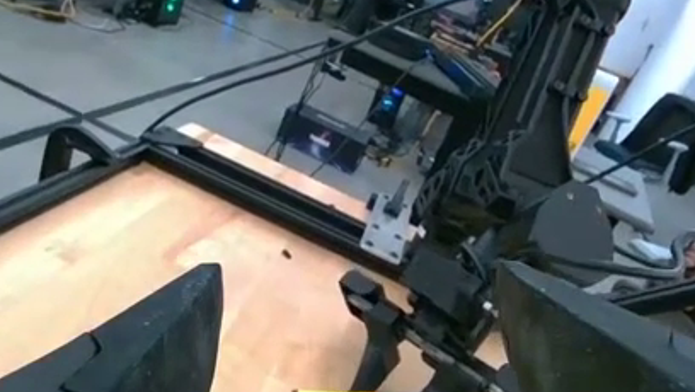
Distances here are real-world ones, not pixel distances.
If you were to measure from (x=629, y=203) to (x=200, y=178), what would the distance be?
92.0 cm

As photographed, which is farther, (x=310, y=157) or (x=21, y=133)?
(x=310, y=157)

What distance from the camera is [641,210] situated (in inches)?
45.34

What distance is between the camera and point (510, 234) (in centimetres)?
42.6

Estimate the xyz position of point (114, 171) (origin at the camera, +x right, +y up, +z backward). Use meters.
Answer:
(-0.258, 0.027, -0.591)

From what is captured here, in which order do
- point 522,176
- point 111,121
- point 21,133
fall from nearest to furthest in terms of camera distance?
point 522,176
point 21,133
point 111,121

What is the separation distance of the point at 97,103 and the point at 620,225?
2.579m

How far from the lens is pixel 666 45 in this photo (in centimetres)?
480.6

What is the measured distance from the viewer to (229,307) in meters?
0.481

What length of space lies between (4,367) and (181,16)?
204.22 inches

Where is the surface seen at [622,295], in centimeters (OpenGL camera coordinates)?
(29.6, -10.8, -62.2)

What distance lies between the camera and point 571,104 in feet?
1.618

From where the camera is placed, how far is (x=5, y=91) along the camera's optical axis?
8.298 ft

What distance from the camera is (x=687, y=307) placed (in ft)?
1.944

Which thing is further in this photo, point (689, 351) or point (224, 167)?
point (224, 167)

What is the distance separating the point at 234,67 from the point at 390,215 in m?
3.918

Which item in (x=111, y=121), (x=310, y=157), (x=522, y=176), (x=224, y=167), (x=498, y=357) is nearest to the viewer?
(x=522, y=176)

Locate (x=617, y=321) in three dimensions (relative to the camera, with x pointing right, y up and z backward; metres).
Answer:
(0.038, -0.018, -0.081)

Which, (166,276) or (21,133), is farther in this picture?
(21,133)

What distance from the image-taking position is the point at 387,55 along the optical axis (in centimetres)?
123.8

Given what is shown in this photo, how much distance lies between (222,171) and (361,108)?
319.0cm

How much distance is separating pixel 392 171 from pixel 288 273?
117.91 inches

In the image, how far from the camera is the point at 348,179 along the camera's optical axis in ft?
10.368
